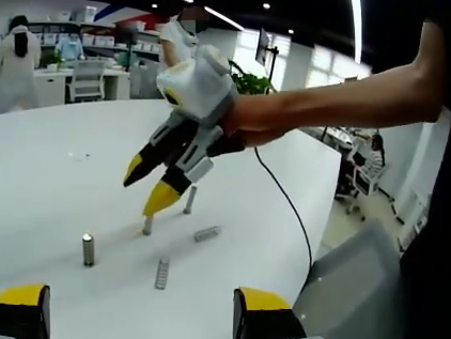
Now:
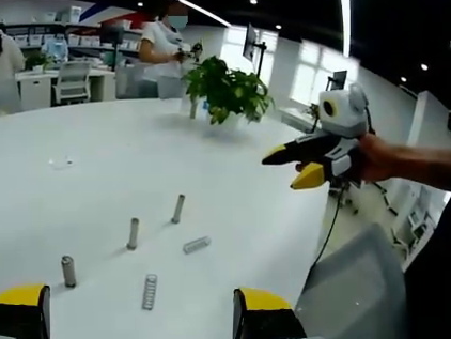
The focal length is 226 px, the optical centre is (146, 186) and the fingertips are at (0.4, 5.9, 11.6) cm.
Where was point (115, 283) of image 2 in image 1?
[130, 265]
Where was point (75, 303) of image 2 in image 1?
[92, 281]
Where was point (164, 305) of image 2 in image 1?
[176, 288]
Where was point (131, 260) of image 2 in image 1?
[146, 244]
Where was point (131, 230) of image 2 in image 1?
[146, 218]
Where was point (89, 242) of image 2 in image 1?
[105, 225]
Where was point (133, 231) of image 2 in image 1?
[147, 219]
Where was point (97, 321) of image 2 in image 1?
[112, 299]
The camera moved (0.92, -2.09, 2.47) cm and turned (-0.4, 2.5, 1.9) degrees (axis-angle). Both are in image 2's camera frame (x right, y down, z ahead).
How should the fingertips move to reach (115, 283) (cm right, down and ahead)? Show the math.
Match in image 1: (130, 265)
Lens distortion: too large to triangulate
Depth ~ 29.1 cm
Right of the camera ~ -4.2 cm
Down from the camera ~ 13.4 cm
From the fingertips = (right, down, depth) - fingertips = (-4.2, 13.4, 29.1) - (0.4, 5.9, 11.6) = (-4.6, 7.5, 17.5) cm
Between the fingers? no
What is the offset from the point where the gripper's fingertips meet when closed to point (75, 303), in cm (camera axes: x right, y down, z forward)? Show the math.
Match in image 1: (92, 281)
Lens distortion: too large to triangulate
Depth ~ 25.5 cm
Right of the camera ~ -9.2 cm
Down from the camera ~ 15.0 cm
From the fingertips = (right, down, depth) - fingertips = (-9.2, 15.0, 25.5) - (0.4, 5.9, 11.6) = (-9.6, 9.1, 13.9) cm
Between the fingers? no
